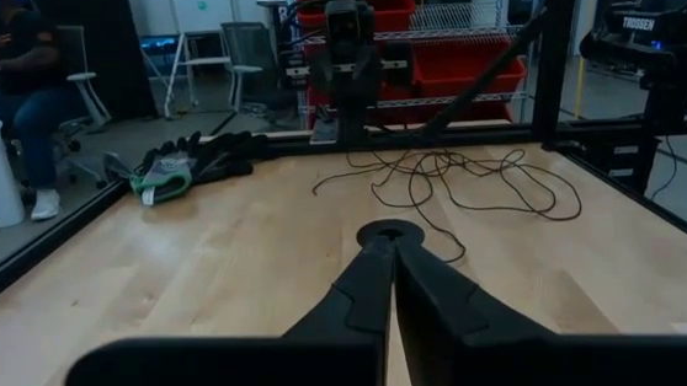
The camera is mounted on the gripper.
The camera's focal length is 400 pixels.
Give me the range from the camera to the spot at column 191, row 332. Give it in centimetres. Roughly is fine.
35
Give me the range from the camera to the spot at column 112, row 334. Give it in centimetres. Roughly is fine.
35
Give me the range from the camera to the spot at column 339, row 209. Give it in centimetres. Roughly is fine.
54
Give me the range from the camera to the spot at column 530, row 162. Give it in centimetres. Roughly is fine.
65
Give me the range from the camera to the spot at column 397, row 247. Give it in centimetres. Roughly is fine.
10
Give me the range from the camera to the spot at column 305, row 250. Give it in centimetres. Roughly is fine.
45
